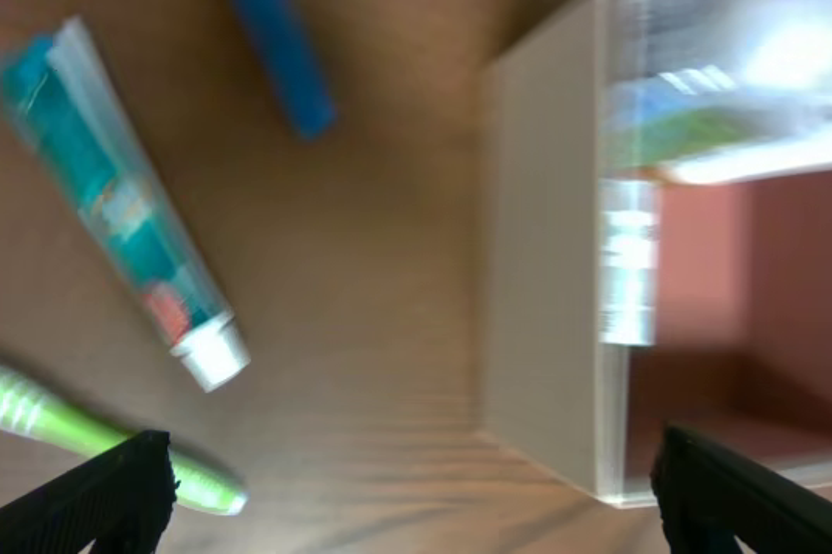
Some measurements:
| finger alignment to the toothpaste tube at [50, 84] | left 131 mm; up 55 mm |
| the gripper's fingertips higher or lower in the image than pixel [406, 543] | higher |
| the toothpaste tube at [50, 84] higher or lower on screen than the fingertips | higher |
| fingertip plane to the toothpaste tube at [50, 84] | 127 mm |
